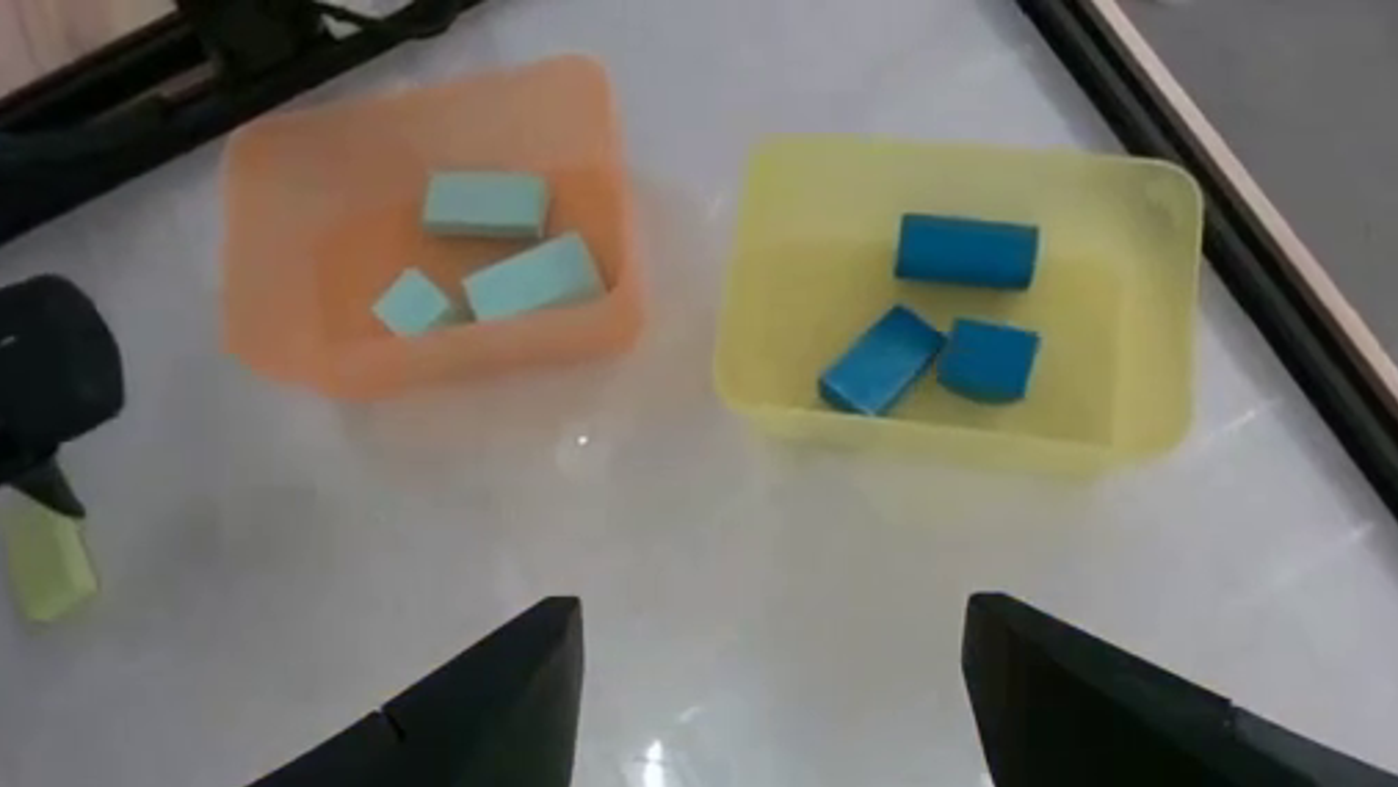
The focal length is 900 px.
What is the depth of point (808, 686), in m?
0.398
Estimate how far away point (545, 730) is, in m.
0.083
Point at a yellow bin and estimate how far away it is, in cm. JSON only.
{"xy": [1106, 412], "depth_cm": 41.1}
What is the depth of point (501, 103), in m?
0.427
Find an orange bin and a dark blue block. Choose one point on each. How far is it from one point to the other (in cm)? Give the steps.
Orange bin: at (332, 164), depth ≈ 44.9 cm
Dark blue block: at (957, 249), depth ≈ 40.6 cm
Gap across the image ≈ 30.6 cm
Depth gap = 44.9 - 40.6 = 4.3 cm
Distance = sqrt(gap across the image^2 + depth gap^2) = sqrt(30.6^2 + 4.3^2) = 30.9 cm
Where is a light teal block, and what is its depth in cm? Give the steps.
Location: (545, 277)
Edges: (468, 293), (592, 262)
Size in the image = sqrt((592 - 468)^2 + (293 - 262)^2) = 128 px
True size ≈ 6.0 cm
Distance = focal length * true size / size in the image = 900 * 6.0 / 128 = 42.2 cm
